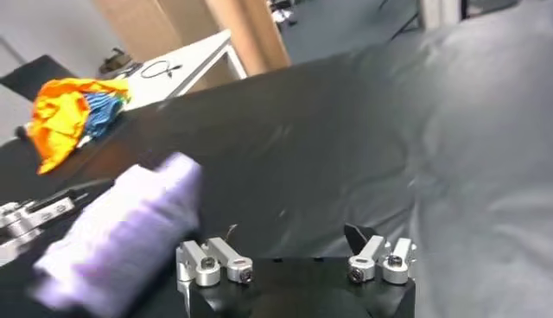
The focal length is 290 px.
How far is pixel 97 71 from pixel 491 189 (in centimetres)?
408.2

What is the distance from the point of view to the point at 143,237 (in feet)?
0.889

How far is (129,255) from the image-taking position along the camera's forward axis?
26.2cm

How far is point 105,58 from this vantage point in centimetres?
347.3

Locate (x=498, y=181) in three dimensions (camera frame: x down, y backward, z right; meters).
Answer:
(0.015, -0.247, 0.193)

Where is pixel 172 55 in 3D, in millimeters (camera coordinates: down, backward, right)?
(-509, -1334, -498)

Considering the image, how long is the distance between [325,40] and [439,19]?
79.48 inches

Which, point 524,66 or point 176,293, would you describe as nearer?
point 176,293

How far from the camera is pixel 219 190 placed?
408mm

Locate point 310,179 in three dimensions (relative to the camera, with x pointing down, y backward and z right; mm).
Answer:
(19, -347, 40)

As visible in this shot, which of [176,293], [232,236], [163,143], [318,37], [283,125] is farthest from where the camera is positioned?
[318,37]

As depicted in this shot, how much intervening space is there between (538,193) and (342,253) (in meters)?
0.165

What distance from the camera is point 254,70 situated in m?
2.309

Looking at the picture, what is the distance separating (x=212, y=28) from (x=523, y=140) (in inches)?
81.49

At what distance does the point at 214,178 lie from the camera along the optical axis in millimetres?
435

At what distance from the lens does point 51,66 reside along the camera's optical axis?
1.279 metres

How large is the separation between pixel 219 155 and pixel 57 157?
645 millimetres

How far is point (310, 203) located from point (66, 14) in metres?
4.087

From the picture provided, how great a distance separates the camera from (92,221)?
258 millimetres

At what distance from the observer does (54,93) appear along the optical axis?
88.6 cm

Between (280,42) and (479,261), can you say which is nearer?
(479,261)

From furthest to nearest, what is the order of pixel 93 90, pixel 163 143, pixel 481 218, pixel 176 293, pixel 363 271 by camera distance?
pixel 93 90
pixel 163 143
pixel 176 293
pixel 481 218
pixel 363 271

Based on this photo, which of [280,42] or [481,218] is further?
[280,42]
